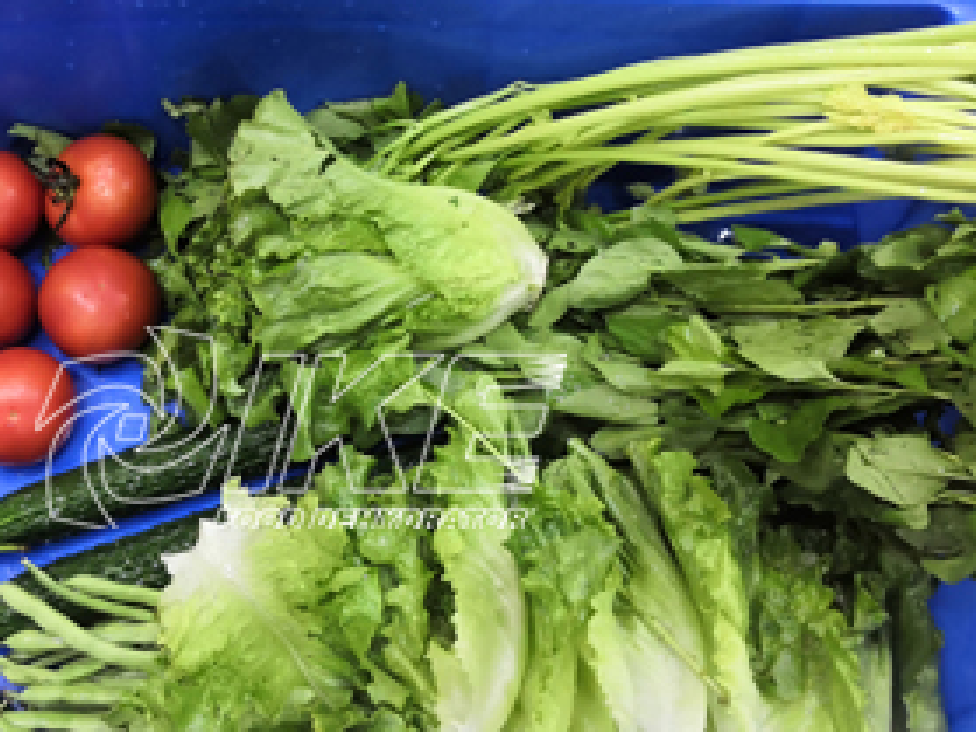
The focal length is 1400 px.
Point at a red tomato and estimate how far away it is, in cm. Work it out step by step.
Location: (99, 302)
Edge pixels: (43, 313), (159, 288)
Apparent size = √((159 - 43)² + (313 - 288)²) = 119 px
True size ≈ 6.3 cm
Distance = focal length × true size / apparent size = 1400 × 6.3 / 119 = 74.1 cm
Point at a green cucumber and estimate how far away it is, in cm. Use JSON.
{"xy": [124, 485], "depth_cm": 73.7}
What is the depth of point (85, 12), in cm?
72.0
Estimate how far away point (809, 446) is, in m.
0.608
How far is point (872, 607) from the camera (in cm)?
63.5
